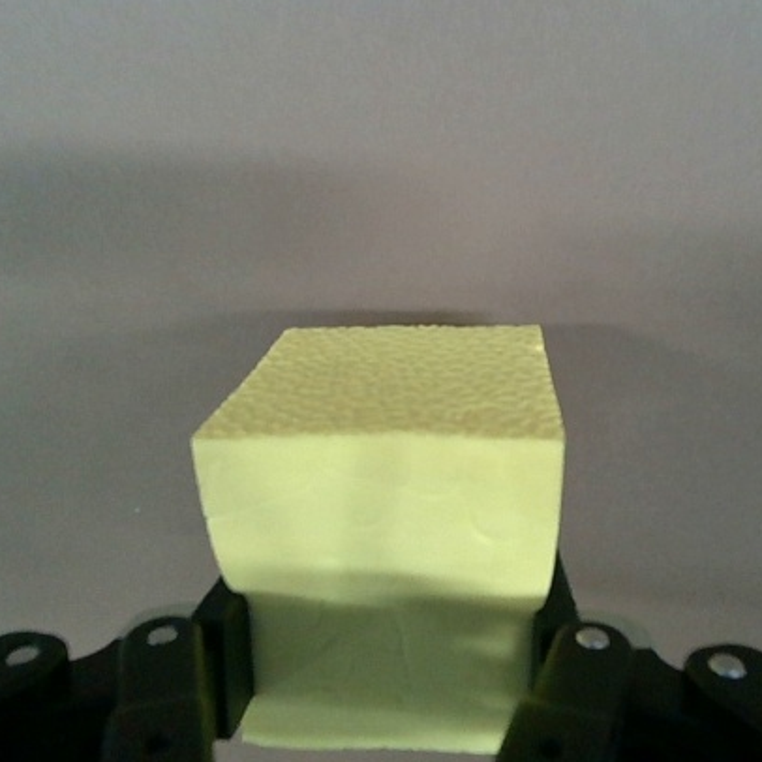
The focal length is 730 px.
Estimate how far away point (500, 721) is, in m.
0.127
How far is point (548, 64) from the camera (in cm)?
17.5
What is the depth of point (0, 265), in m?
0.202
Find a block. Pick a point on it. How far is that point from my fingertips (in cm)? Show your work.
Where the fingertips would meet: at (401, 594), depth ≈ 16.4 cm
Block: at (380, 466), depth ≈ 11.4 cm
Ahead = object depth − fingertip depth = 11.4 − 16.4 = -5.0 cm
Right of the fingertips ≈ 0.0 cm
Down from the fingertips ≈ -3.9 cm
Straight-line distance = √(ahead² + right² + down²) = √((-5.0)² + 0.0² + (-3.9)²) = 6.3 cm
